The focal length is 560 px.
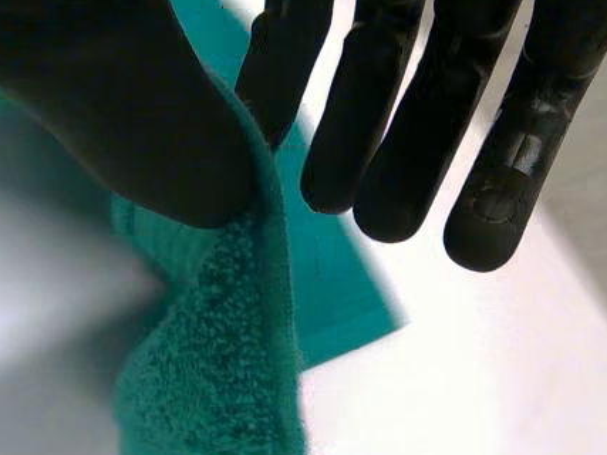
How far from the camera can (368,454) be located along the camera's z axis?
335 mm

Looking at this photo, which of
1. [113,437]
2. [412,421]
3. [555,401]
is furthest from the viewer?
[555,401]

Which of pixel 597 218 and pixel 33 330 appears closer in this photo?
pixel 33 330

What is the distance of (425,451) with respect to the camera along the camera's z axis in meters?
0.36

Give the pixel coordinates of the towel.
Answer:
[222, 415]

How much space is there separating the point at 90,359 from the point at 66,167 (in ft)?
0.33

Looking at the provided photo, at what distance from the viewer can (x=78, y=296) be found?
0.27 m

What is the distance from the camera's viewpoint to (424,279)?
452mm

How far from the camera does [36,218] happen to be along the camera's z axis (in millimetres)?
278

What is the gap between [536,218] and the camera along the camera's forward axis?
680 mm

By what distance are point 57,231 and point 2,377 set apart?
75mm

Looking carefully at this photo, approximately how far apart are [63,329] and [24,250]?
0.04 m

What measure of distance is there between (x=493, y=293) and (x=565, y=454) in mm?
151

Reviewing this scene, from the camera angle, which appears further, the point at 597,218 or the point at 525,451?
the point at 597,218

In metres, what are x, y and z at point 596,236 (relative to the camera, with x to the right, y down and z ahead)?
(0.356, 0.012, 0.673)

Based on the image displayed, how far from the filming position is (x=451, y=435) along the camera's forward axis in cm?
38.7

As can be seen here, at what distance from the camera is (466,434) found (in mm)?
397

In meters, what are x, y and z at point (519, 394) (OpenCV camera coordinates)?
(0.183, 0.142, 0.464)
